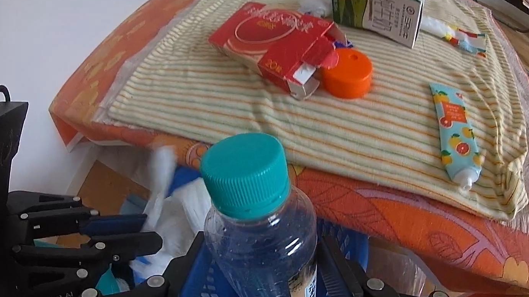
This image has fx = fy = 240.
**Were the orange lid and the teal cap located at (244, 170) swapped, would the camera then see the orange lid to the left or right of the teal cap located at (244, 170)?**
left

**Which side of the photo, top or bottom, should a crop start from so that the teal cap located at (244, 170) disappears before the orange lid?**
bottom

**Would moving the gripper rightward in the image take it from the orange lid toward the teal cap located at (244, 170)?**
no

